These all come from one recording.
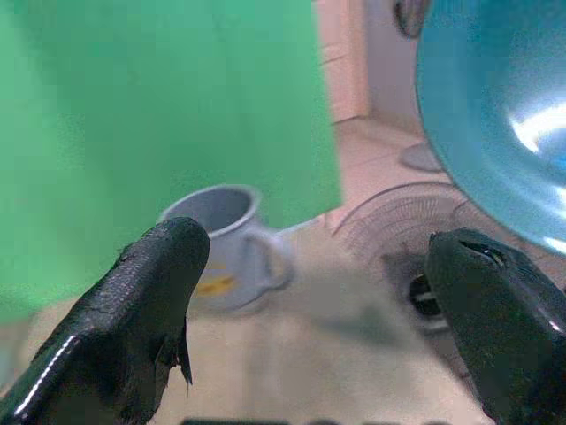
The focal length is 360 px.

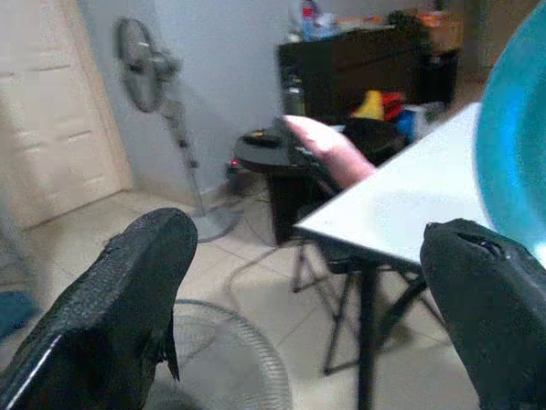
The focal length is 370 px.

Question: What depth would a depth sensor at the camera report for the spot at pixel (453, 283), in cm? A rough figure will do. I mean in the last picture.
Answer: around 8 centimetres

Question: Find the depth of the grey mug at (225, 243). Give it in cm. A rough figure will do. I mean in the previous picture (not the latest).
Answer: around 27 centimetres

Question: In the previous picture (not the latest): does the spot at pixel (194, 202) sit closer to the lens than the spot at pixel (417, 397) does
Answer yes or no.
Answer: no

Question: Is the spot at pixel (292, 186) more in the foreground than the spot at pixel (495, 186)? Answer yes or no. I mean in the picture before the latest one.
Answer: no

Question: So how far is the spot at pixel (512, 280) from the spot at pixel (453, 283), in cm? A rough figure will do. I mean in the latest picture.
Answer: around 2 centimetres

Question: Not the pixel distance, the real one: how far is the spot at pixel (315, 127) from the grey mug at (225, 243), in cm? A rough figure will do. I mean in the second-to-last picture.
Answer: around 16 centimetres

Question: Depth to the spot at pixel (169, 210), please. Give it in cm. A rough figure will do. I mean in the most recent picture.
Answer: around 9 centimetres

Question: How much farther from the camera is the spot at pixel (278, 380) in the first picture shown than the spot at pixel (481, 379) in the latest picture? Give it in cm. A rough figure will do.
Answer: 18 centimetres

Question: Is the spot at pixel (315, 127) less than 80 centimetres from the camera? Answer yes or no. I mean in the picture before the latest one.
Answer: yes

